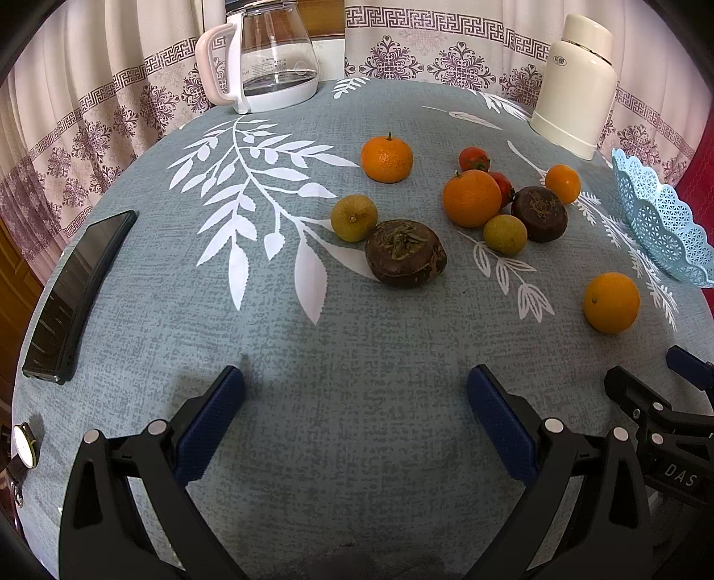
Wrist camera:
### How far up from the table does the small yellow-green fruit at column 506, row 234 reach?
It's 20 mm tall.

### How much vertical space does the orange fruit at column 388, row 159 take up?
It's 29 mm tall.

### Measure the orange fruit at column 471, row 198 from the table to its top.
I'd say 31 mm.

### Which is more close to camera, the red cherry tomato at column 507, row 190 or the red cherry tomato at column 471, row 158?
The red cherry tomato at column 507, row 190, I think.

